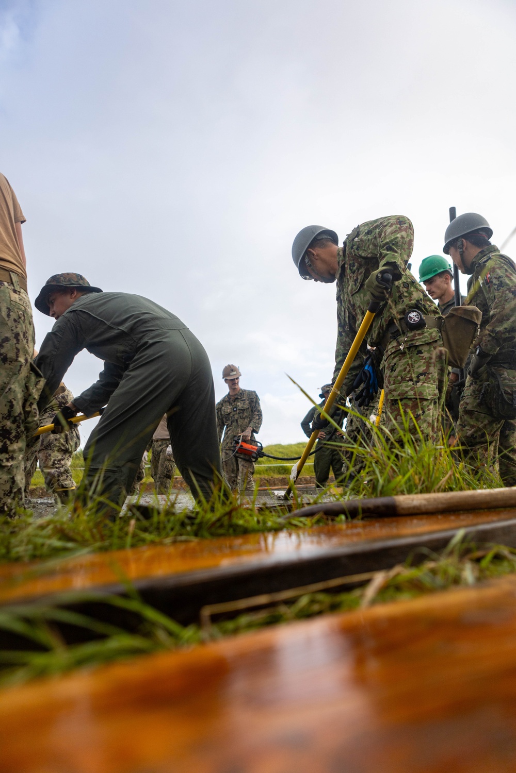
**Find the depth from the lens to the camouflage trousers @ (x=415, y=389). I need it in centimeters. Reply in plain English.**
The camera sees the camouflage trousers @ (x=415, y=389) at a depth of 273.0 centimeters.

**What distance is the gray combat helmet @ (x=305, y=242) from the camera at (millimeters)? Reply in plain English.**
The gray combat helmet @ (x=305, y=242) appears at a camera distance of 3526 millimeters.

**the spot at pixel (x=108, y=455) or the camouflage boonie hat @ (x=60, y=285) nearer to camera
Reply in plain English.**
Between the spot at pixel (x=108, y=455) and the camouflage boonie hat @ (x=60, y=285), the lens is nearest to the spot at pixel (x=108, y=455).

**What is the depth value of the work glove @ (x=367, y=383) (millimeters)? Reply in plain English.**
From where the picture was taken, the work glove @ (x=367, y=383) is about 3287 millimeters away.

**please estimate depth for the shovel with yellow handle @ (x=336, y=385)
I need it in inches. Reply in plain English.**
The z-distance from the camera to the shovel with yellow handle @ (x=336, y=385) is 119.3 inches.

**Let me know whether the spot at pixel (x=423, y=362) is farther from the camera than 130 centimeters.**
Yes

